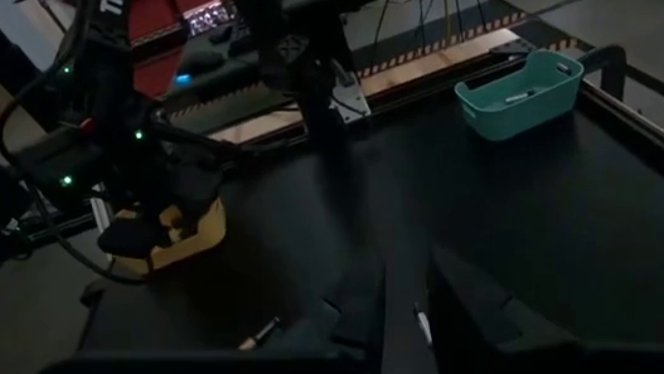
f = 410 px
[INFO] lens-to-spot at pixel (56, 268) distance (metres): 2.2
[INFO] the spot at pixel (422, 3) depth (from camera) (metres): 3.2
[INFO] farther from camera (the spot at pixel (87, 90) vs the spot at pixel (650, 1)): spot at pixel (650, 1)
